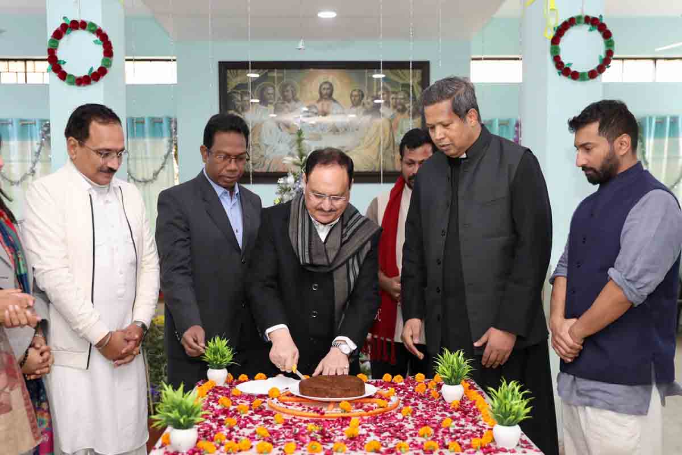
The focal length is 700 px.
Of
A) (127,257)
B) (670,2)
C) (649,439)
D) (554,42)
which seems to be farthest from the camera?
(670,2)

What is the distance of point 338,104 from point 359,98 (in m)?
0.15

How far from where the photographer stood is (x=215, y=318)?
9.33 ft

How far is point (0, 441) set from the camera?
202 cm

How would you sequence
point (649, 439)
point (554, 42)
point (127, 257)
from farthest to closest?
point (554, 42)
point (127, 257)
point (649, 439)

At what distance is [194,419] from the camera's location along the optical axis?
166 centimetres

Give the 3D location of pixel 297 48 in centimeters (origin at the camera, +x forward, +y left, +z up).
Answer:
(457, 28, 117)

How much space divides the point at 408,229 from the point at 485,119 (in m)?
2.14

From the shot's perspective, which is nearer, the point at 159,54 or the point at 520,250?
the point at 520,250

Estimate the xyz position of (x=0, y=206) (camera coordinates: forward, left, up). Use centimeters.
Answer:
(231, 112, 7)

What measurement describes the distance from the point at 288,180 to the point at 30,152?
1.85 m

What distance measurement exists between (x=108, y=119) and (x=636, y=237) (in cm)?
187

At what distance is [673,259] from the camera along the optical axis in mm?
2219

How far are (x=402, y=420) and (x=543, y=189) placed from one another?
1051 millimetres

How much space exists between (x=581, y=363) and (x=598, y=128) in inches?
30.8

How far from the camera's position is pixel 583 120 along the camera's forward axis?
2373 millimetres

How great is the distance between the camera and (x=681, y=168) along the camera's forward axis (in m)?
6.20

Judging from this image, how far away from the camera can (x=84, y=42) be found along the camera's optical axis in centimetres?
398

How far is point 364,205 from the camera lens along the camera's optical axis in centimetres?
449

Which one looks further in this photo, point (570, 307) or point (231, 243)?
point (231, 243)

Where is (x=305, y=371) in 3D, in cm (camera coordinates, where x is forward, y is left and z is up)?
(250, 13, -51)

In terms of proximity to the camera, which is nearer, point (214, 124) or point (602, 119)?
point (602, 119)

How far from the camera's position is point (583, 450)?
237cm
